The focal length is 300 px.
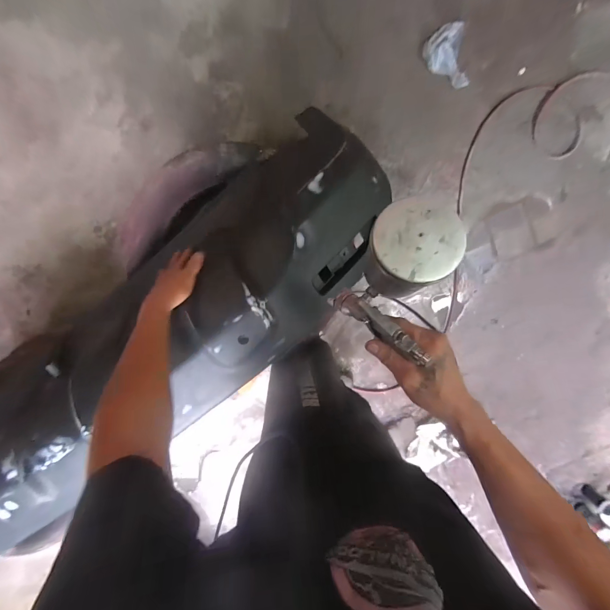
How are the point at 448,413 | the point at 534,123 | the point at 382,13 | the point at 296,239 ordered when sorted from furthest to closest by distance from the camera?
the point at 534,123 → the point at 382,13 → the point at 296,239 → the point at 448,413

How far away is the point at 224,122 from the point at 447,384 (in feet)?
3.951

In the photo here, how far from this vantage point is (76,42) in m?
1.109

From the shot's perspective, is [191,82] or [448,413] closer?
[448,413]

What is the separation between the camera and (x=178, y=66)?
108.9 cm

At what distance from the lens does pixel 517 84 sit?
112.5 centimetres

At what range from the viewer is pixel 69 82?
44.12 inches

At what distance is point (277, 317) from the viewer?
553 millimetres

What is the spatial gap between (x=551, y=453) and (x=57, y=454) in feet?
5.888

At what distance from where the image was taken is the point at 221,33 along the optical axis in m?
1.042

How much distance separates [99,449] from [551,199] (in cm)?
165.9

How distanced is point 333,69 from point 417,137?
0.404m

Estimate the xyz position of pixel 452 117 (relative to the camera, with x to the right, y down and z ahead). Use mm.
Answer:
(567, -720, 1153)

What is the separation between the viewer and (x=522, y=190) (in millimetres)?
1231

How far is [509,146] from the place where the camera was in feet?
3.904

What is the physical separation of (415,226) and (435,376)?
0.174 meters

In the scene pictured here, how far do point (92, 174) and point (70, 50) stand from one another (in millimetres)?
442

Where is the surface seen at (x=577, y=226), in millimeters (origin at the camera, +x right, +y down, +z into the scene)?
(1156, -331, 1271)

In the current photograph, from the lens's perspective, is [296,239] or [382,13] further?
[382,13]

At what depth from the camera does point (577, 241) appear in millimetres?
1283

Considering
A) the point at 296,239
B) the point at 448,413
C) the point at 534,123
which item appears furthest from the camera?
the point at 534,123

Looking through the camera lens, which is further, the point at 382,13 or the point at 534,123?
the point at 534,123

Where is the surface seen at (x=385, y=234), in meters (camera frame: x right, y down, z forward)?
(0.070, -0.061, 0.261)
